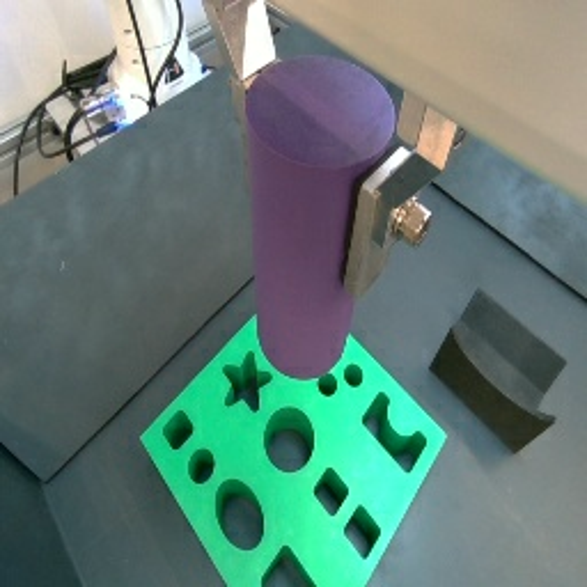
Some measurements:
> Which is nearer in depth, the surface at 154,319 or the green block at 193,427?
the green block at 193,427
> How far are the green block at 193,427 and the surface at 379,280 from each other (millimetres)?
304 mm
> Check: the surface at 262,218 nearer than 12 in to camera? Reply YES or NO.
YES
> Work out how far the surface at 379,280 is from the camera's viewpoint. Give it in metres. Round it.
0.53 m
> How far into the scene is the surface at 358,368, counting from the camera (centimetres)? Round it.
41 cm
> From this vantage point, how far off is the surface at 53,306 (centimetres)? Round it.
38 cm
